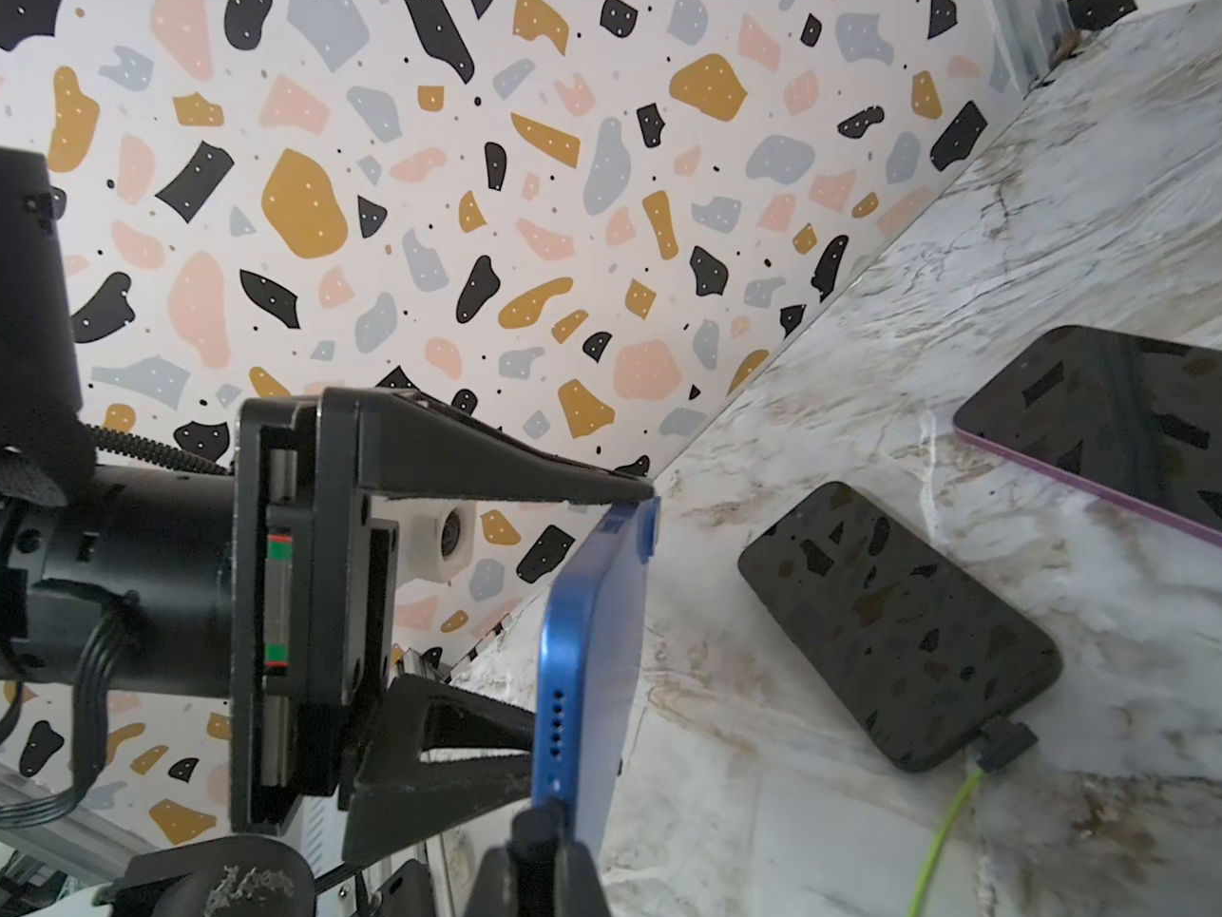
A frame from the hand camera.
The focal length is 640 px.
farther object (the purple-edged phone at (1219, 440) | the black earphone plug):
purple-edged phone
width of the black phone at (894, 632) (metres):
0.072
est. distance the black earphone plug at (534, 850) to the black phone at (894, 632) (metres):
0.240
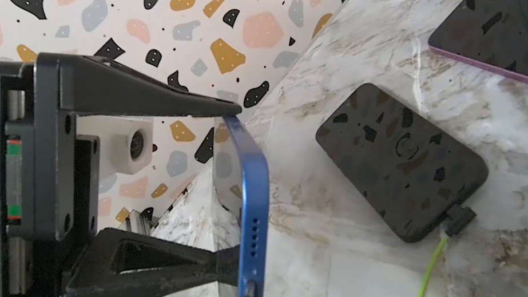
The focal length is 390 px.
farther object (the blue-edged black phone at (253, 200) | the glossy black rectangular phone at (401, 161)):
glossy black rectangular phone
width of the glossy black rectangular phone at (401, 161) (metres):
0.070
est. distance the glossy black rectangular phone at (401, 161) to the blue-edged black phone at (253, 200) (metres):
0.216
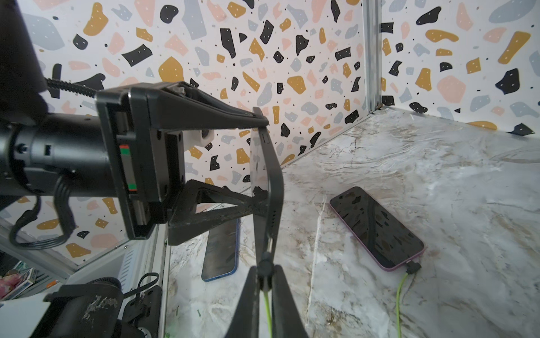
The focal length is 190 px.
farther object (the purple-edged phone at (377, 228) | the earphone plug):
purple-edged phone
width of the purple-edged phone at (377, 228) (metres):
0.071
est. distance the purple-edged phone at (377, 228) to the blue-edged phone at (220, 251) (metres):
0.293
